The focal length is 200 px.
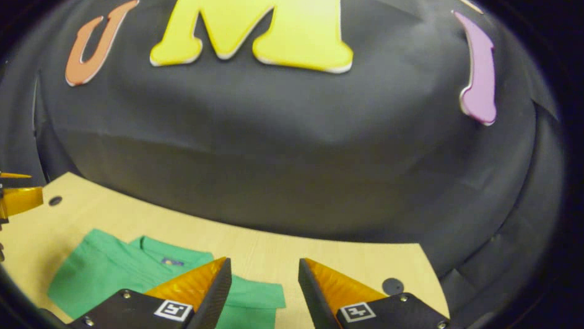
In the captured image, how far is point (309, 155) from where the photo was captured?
31.8 cm

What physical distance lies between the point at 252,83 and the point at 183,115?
5.25 inches

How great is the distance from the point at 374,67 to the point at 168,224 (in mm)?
507

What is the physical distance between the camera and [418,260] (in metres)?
0.351

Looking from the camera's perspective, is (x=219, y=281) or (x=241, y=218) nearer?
(x=219, y=281)

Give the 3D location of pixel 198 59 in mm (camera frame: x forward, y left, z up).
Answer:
(257, 145, 198)

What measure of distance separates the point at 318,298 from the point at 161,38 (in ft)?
1.488

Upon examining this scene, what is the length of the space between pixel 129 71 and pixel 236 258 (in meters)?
0.467

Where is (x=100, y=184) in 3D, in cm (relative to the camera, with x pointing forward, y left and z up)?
(36.9, 54.3, -5.8)

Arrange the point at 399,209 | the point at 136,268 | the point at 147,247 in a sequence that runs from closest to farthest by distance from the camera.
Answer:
the point at 136,268 → the point at 147,247 → the point at 399,209

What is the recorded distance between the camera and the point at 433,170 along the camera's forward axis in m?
0.327

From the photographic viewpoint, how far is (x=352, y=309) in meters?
0.061

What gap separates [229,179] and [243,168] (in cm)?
4.0

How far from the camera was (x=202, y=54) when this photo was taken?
0.834 ft

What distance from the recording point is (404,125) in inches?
11.42

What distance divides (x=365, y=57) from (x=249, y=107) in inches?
8.04

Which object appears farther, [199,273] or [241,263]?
[241,263]

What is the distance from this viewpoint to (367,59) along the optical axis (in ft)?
0.830

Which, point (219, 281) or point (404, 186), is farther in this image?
point (404, 186)

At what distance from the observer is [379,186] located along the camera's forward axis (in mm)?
346

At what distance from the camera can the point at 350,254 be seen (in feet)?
1.199

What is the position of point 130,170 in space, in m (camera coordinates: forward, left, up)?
(0.340, 0.359, -0.011)

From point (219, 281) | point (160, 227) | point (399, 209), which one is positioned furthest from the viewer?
point (399, 209)
